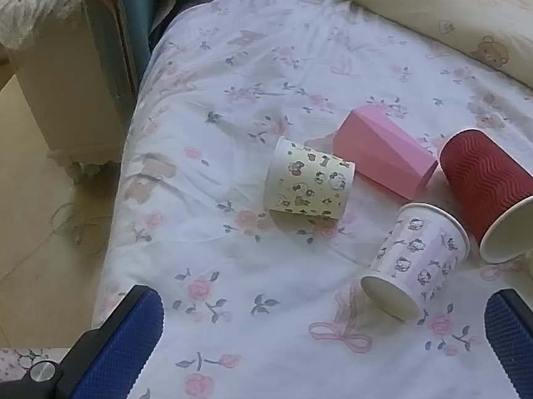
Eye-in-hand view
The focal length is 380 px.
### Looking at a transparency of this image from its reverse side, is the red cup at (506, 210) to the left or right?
left

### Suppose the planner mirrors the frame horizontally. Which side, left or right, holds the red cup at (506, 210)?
left

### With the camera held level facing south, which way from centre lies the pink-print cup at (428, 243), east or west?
west

